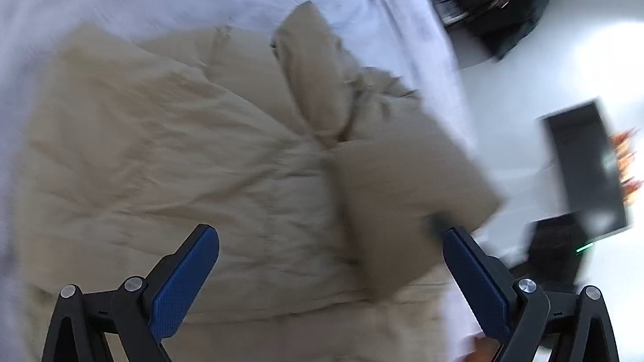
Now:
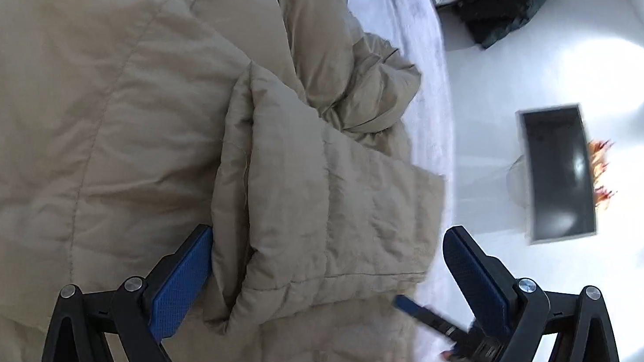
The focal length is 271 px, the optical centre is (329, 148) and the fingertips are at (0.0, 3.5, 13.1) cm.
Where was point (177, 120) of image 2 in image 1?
[203, 157]
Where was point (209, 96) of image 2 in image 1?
[227, 139]
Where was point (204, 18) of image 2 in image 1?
[216, 79]
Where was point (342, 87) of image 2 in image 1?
[342, 121]
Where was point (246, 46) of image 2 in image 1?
[253, 98]
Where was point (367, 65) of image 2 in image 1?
[364, 98]
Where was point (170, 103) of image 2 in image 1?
[197, 146]
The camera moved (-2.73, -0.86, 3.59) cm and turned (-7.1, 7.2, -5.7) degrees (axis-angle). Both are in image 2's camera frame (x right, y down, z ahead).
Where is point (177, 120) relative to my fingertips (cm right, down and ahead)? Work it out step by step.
Match in image 1: (203, 157)
Lens distortion: too large to triangulate
Depth ≈ 11.4 cm
Right of the camera ≈ -7.2 cm
Down from the camera ≈ -1.3 cm
Offset = (right, down, depth) − fingertips = (-7.2, -1.3, 11.4) − (0.0, 3.5, 13.1) = (-7.2, -4.8, -1.7) cm
Between the fingers? no
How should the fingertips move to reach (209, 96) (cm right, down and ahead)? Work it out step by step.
Match in image 1: (227, 139)
Lens distortion: too large to triangulate
Depth ≈ 12.5 cm
Right of the camera ≈ -6.1 cm
Down from the camera ≈ -2.6 cm
Offset = (right, down, depth) − fingertips = (-6.1, -2.6, 12.5) − (0.0, 3.5, 13.1) = (-6.1, -6.1, -0.6) cm
Between the fingers? no
